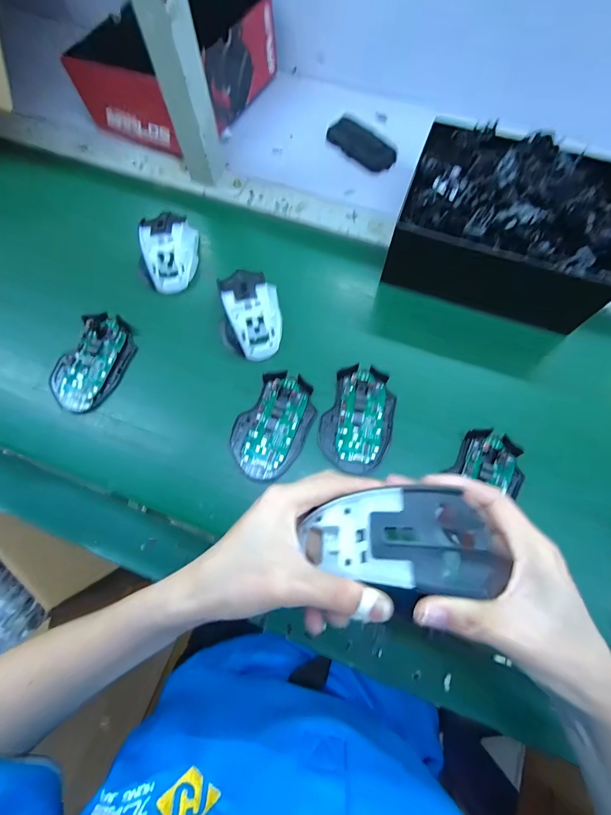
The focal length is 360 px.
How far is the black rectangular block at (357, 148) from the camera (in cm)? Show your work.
Opposite edges: (331, 124), (391, 167)
True span ≈ 10.7 cm
Apparent span = √((391 − 331)² + (167 − 124)²) = 74 px
Depth = focal length × true span ÷ apparent span = 360 × 10.7 ÷ 74 = 52.1 cm
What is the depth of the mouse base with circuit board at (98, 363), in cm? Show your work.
Opposite edges: (119, 316), (66, 411)
True span ≈ 12.3 cm
Apparent span = √((119 − 66)² + (411 − 316)²) = 109 px
Depth = focal length × true span ÷ apparent span = 360 × 12.3 ÷ 109 = 40.6 cm
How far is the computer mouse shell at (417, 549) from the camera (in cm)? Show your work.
Opposite edges: (297, 530), (506, 547)
True span ≈ 11.9 cm
Apparent span = √((506 − 297)² + (547 − 530)²) = 210 px
Depth = focal length × true span ÷ apparent span = 360 × 11.9 ÷ 210 = 20.4 cm
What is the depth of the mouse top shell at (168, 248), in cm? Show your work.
Opposite edges: (168, 212), (168, 295)
True span ≈ 10.3 cm
Apparent span = 295 − 212 = 83 px
Depth = focal length × true span ÷ apparent span = 360 × 10.3 ÷ 83 = 44.7 cm
